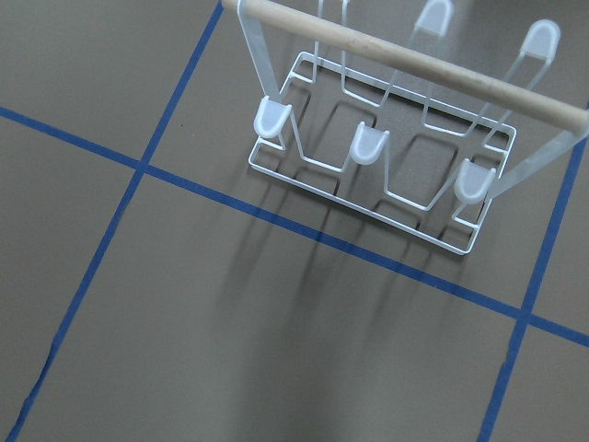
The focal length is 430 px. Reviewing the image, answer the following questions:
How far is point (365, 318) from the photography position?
0.40 metres

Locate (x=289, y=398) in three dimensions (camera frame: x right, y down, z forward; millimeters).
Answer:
(-6, 164, 390)

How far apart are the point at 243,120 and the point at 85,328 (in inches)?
10.31

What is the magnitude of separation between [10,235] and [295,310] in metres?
0.31

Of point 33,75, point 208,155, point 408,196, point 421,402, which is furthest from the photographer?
point 33,75

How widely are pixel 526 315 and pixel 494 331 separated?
0.03 m

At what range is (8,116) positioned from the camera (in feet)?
1.54

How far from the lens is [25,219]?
1.464 feet

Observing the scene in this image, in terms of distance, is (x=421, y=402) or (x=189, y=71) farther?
(x=189, y=71)

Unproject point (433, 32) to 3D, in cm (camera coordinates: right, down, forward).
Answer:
(8.9, -12.1, 27.4)

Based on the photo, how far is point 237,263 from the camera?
417 millimetres

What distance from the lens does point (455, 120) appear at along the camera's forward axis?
0.42 m

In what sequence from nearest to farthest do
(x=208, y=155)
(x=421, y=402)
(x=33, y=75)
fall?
(x=421, y=402), (x=208, y=155), (x=33, y=75)

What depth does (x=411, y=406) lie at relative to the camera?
38.0cm

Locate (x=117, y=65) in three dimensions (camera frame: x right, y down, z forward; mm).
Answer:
(-197, -170, 470)

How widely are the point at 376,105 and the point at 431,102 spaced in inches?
2.09

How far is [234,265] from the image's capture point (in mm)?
417

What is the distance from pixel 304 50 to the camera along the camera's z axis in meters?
0.45

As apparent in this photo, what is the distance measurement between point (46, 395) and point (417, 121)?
1.485 feet

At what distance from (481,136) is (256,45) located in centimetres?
24.0

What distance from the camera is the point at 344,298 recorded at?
0.40 metres

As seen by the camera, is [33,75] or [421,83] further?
[33,75]

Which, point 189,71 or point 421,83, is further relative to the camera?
point 189,71
